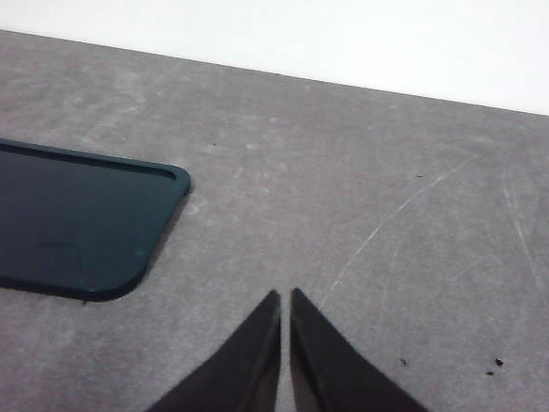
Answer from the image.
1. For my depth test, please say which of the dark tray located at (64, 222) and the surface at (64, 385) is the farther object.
dark tray located at (64, 222)
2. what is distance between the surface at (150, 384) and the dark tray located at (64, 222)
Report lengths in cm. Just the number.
15.2
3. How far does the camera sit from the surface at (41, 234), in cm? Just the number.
30.2
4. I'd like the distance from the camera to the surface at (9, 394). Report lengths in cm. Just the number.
20.9
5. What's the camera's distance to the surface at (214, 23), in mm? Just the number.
661
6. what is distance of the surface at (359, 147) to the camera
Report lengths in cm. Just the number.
50.3
